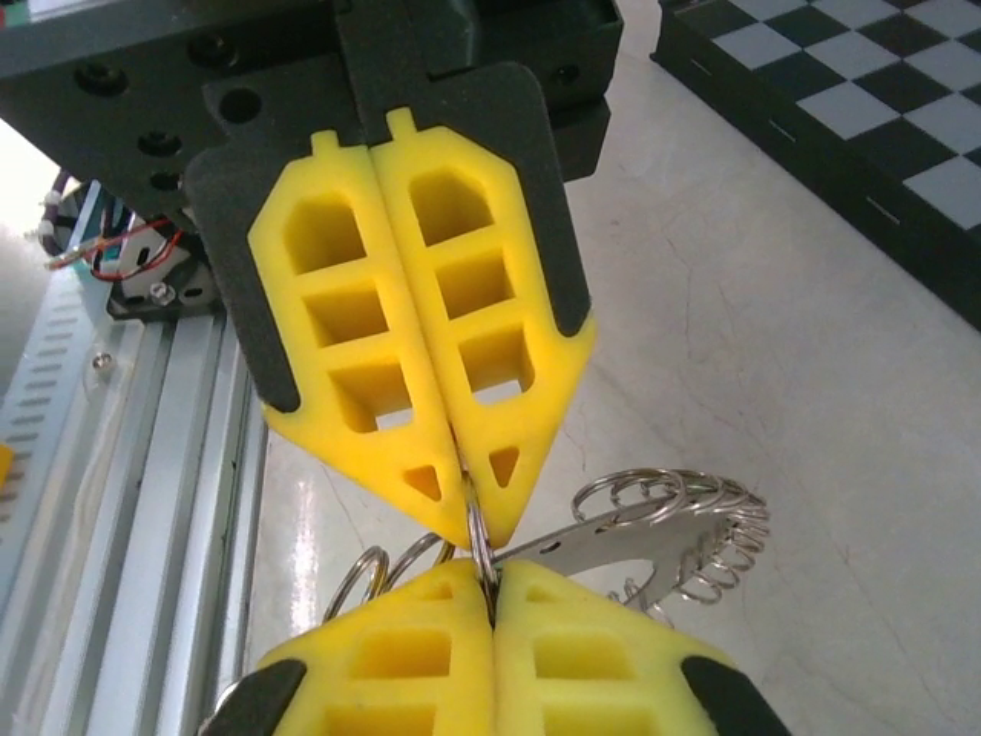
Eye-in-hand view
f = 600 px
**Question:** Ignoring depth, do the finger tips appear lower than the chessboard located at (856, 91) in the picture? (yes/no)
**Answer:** Yes.

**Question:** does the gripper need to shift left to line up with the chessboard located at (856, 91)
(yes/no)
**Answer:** No.

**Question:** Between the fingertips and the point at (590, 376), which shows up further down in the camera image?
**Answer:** In the camera image, the fingertips appear further down.

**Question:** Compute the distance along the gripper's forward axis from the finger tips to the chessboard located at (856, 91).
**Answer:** The chessboard located at (856, 91) is 12.6 in ahead.

